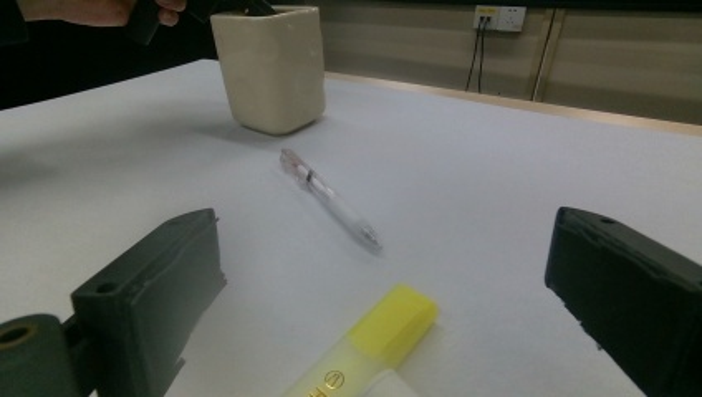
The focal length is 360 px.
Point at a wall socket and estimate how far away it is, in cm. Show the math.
Position in the image: (505, 20)
Edges: (474, 16), (523, 19)
Apparent span = √((523 - 474)² + (19 - 16)²) = 49 px
Actual span ≈ 17.2 cm
Depth = focal length × actual span / apparent span = 360 × 17.2 / 49 = 126.4 cm
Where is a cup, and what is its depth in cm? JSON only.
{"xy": [269, 45], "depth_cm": 30.1}
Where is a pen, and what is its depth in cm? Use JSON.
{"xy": [295, 167], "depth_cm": 28.5}
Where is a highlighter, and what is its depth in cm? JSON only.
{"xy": [365, 358], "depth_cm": 13.9}
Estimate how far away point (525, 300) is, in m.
0.178
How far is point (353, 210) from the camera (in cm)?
23.8
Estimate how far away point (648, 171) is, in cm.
28.0
